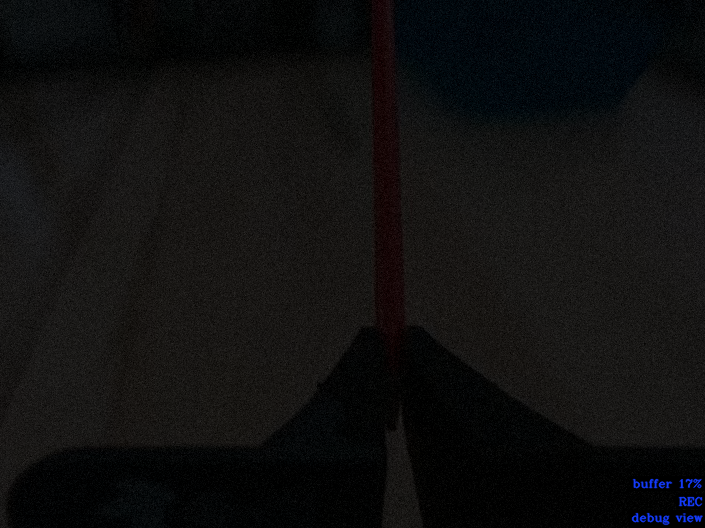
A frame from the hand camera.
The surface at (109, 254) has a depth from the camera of 28.5 cm.
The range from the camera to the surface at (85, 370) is 21.5 cm.
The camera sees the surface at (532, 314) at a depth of 24.0 cm.
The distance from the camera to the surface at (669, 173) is 35.1 cm.
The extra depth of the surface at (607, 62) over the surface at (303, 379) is 20.0 cm.
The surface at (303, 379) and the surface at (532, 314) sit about 11.9 cm from each other.
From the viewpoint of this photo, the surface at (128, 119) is 45.7 cm away.
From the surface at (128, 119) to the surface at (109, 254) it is 23.0 cm.
